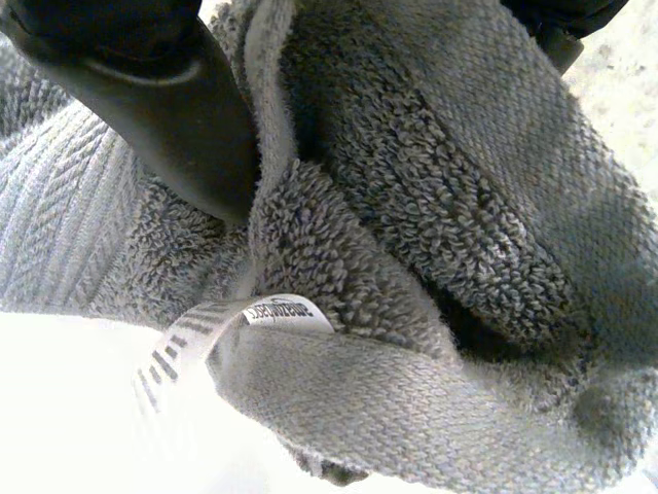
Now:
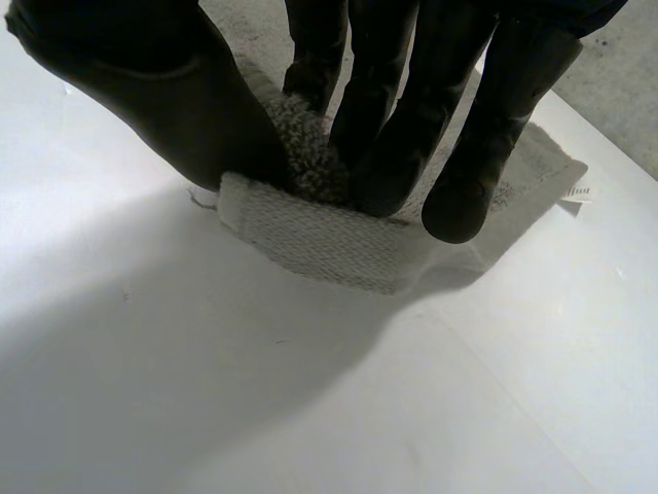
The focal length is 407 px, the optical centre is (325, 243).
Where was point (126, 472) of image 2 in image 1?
out of view
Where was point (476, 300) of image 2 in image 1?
out of view
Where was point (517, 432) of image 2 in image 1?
out of view
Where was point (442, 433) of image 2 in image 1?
out of view
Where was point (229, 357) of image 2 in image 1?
out of view
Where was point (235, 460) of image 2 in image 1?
out of view
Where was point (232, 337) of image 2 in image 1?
out of view
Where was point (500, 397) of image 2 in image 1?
out of view
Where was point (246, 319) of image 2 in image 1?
out of view
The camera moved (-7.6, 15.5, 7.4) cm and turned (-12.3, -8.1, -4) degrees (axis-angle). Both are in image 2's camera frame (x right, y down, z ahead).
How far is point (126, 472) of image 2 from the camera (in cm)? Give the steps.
In image 1: out of view, so can't triangulate
Depth ≈ 9.2 cm
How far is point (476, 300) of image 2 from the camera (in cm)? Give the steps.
In image 1: out of view, so can't triangulate
Depth ≈ 19.0 cm
